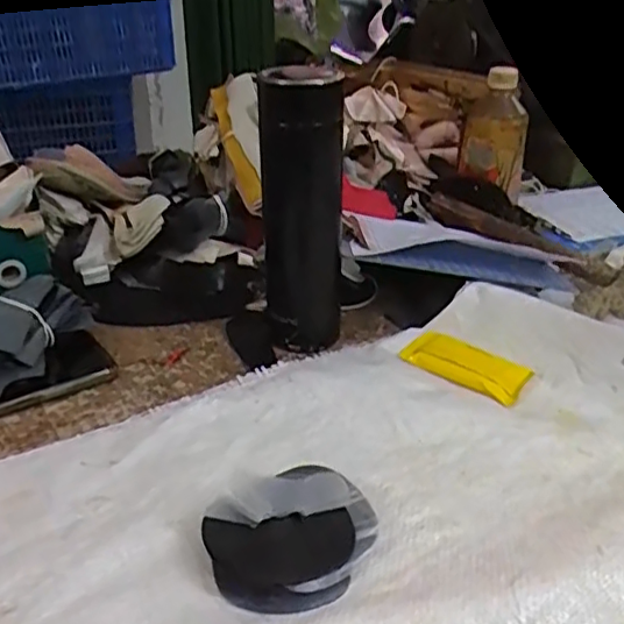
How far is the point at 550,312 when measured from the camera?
0.574 meters

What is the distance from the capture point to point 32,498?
42.2 centimetres

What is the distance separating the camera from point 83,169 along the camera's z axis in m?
0.735

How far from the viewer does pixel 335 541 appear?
0.383m

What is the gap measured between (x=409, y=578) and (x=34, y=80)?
7.668ft

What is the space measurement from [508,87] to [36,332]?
1.854ft

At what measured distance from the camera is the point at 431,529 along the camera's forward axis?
1.358 feet

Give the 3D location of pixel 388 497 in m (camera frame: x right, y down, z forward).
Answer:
(0.049, 0.120, 0.439)

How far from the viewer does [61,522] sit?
405mm

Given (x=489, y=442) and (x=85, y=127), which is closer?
(x=489, y=442)

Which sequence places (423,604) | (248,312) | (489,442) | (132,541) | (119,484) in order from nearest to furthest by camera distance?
(423,604) < (132,541) < (119,484) < (489,442) < (248,312)

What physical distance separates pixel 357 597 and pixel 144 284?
40.6cm

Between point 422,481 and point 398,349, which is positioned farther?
point 398,349

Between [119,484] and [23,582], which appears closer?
[23,582]

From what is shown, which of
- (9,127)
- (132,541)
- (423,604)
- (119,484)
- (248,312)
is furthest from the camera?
(9,127)

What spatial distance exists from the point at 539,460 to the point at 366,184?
1.299ft

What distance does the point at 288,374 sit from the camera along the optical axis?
21.25 inches

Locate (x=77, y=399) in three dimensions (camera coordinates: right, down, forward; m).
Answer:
(-0.179, 0.067, 0.520)

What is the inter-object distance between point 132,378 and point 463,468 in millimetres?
267

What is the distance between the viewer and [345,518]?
395 mm

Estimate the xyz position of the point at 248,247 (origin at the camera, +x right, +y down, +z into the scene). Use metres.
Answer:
(-0.066, -0.067, 0.708)

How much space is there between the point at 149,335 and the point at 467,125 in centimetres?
45.0

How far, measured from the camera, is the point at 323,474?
0.415m
